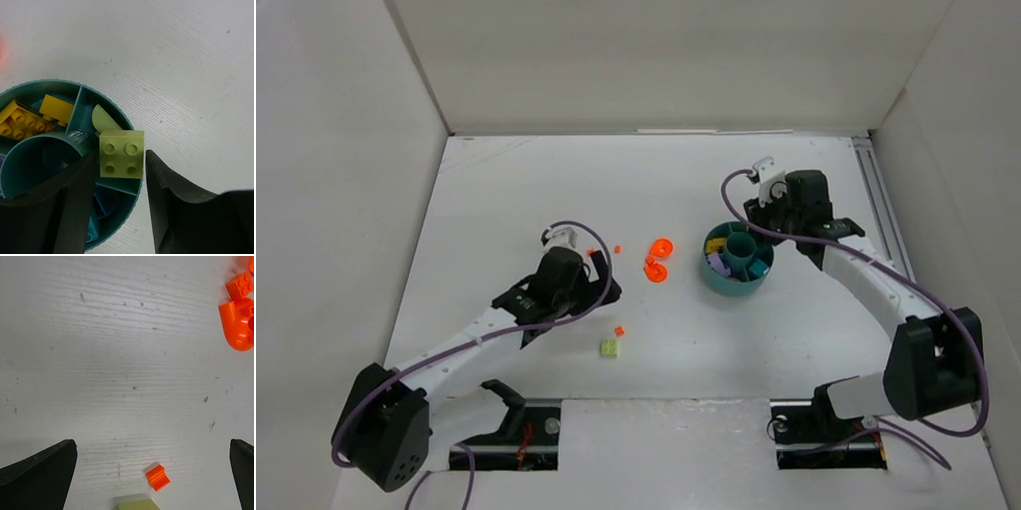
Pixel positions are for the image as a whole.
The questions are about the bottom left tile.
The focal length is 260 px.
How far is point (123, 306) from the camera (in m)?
0.19
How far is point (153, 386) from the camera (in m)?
0.21
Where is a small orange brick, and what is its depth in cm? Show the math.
Location: (239, 285)
Edge pixels: (235, 275), (244, 297)
Apparent size = sqrt((244 - 235)^2 + (297 - 275)^2) = 24 px
Real size ≈ 2.0 cm
Distance = focal length * real size / apparent size = 260 * 2.0 / 24 = 21.7 cm
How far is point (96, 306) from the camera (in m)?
0.18
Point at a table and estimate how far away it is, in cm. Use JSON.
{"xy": [47, 354], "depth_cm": 17.2}
